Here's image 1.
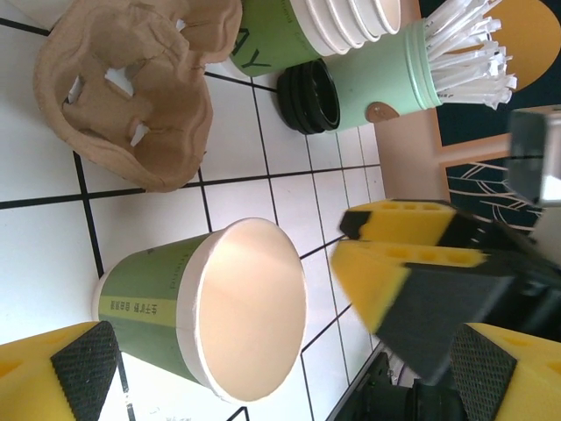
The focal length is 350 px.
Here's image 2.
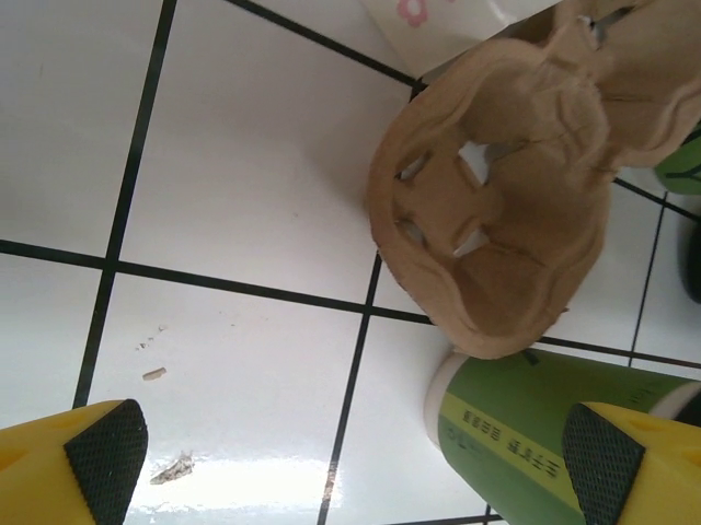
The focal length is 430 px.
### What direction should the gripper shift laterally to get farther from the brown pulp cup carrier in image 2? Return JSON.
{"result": "left"}

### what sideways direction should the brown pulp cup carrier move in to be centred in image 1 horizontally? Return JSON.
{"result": "right"}

